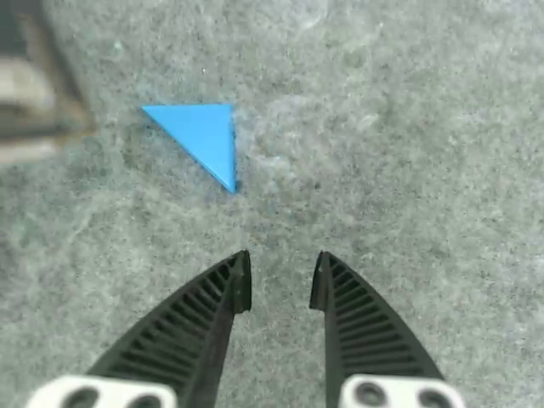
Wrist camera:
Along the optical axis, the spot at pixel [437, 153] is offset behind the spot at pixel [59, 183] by 31 millimeters.
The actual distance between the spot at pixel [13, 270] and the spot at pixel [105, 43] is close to 91 millimeters.
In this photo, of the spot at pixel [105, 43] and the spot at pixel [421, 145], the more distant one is the spot at pixel [421, 145].
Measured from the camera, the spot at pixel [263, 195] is 157 millimeters away.
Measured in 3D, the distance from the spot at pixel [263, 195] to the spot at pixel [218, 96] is 44 millimeters.
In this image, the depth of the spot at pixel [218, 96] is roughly 156 millimeters.
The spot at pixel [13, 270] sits 138 millimeters from the camera.
